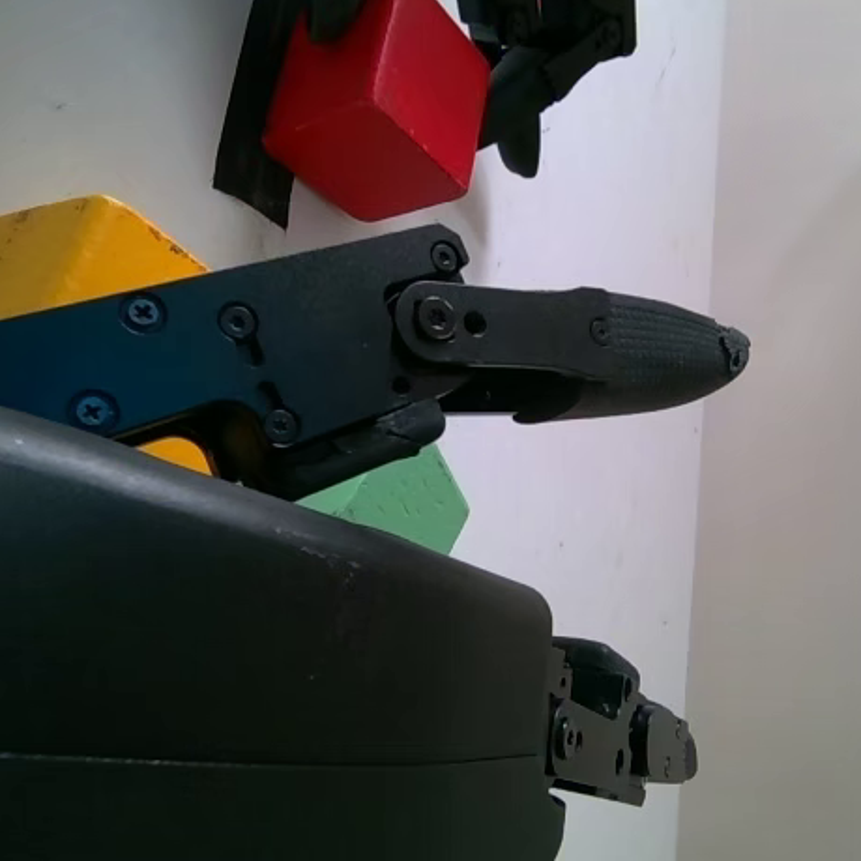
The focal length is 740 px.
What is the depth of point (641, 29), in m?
0.550
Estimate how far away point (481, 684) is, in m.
0.083
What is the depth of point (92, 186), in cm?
17.0
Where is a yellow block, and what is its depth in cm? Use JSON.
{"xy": [73, 251], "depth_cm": 11.9}
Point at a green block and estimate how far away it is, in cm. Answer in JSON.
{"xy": [410, 496], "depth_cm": 19.9}
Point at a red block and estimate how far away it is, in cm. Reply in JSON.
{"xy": [377, 111], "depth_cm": 19.3}
